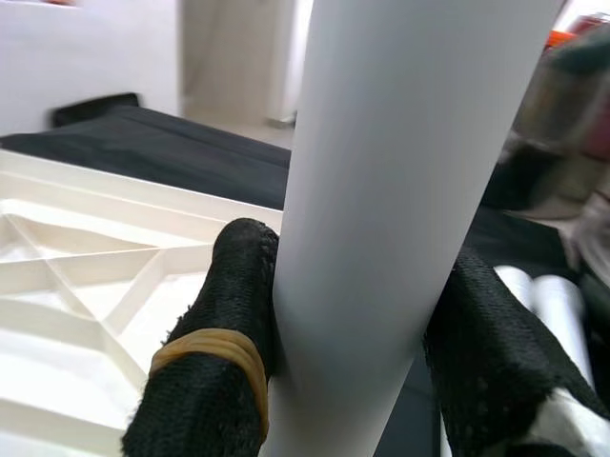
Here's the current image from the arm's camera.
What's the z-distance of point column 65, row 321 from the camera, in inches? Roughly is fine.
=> That's 11 inches.
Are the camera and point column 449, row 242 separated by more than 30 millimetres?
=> yes
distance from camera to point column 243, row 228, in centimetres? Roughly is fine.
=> Looks like 8 centimetres.
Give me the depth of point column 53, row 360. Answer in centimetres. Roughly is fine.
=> Point column 53, row 360 sits about 26 centimetres away.
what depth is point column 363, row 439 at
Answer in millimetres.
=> About 83 millimetres from the camera.
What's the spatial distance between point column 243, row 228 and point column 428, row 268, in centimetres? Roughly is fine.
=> About 4 centimetres apart.
